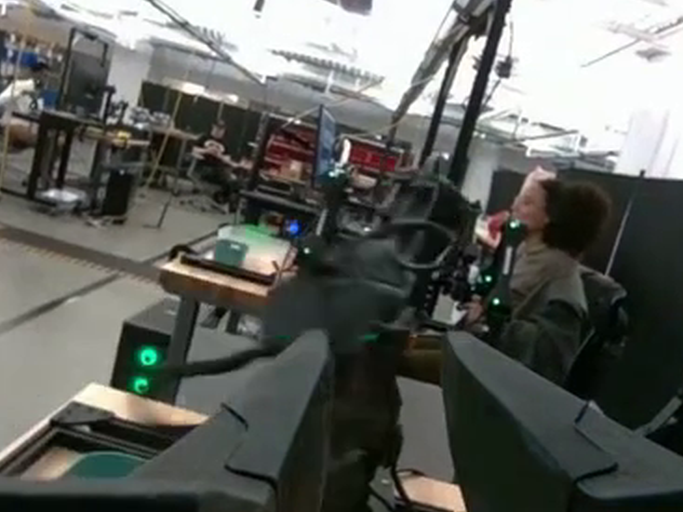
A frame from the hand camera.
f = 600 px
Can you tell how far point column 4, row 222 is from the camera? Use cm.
Approx. 505.6 cm.

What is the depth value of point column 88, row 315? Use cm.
Approx. 362.8 cm.

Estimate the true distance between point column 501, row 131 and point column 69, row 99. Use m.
Approx. 4.056 m.

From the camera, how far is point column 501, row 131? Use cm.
Approx. 549.8 cm.

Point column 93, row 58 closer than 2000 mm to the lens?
No.

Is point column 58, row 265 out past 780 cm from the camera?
No.

